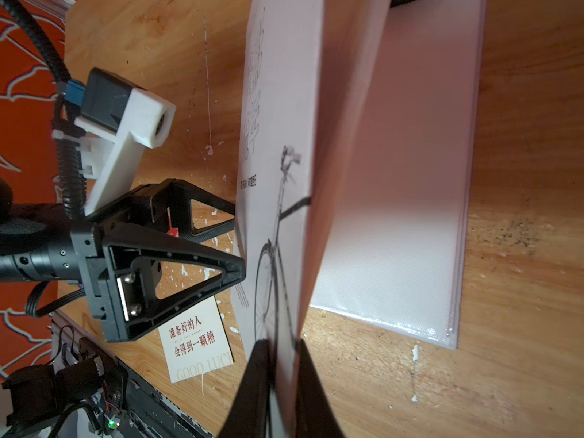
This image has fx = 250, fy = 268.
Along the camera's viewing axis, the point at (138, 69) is 0.42 m out.
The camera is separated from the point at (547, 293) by 0.16 m.
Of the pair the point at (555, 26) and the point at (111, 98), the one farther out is the point at (555, 26).
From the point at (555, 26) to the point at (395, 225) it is 0.15 m.
